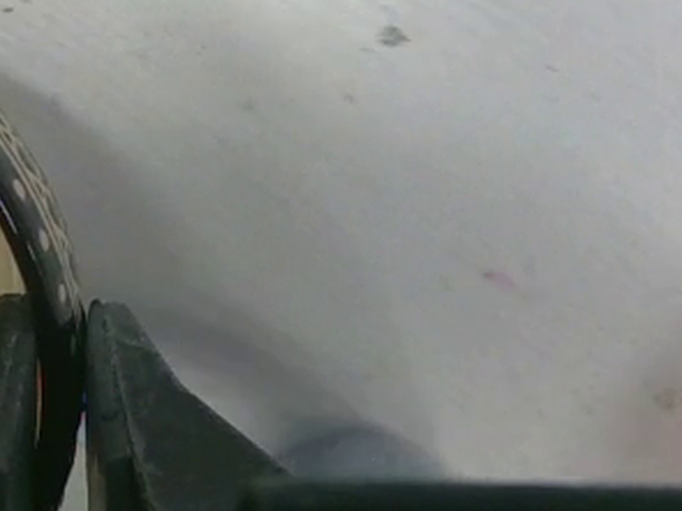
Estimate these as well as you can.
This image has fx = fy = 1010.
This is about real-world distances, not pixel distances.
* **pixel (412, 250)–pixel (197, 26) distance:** 0.064 meters
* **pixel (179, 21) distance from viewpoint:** 0.201 meters
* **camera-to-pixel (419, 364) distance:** 0.224 meters
